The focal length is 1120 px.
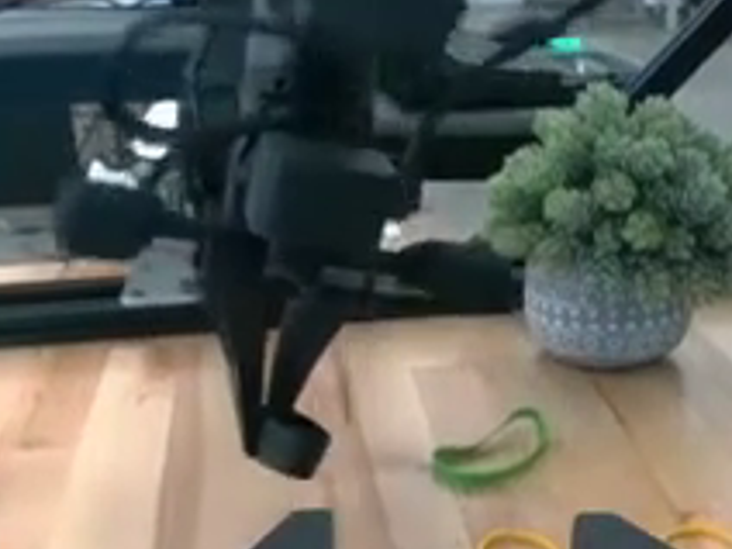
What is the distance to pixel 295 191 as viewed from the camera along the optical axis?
1.297ft

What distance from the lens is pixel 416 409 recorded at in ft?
1.908

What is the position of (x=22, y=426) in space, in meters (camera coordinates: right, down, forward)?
(-0.182, 0.081, 0.586)

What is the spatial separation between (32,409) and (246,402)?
204 millimetres

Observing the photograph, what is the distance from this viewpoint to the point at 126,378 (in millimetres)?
643

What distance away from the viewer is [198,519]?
0.484 meters

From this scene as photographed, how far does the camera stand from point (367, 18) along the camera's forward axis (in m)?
0.385

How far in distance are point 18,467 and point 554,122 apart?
0.323 m

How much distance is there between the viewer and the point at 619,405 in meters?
0.573

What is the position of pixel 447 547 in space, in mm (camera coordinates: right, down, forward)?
(33, 112, 452)

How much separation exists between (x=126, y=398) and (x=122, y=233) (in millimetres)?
207

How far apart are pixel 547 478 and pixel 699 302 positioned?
0.482 feet

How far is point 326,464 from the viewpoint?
1.727 feet

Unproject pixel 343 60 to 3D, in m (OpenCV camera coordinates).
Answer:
(-0.008, -0.072, 0.390)

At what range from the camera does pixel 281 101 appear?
1.341 ft

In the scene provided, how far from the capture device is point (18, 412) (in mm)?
601

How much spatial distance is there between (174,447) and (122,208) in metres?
0.168
